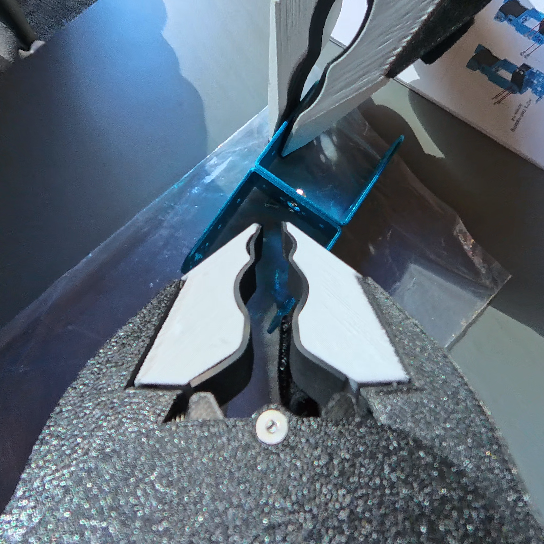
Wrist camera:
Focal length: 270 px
The spot at (408, 257) is at a depth of 16.2 cm.
The spot at (472, 11) has a depth from the camera of 8.8 cm.
Out of the spot at (331, 349) and the spot at (287, 250), the one further from the camera is the spot at (287, 250).
From where the picture was taken, the spot at (461, 215) is about 16.4 cm away.
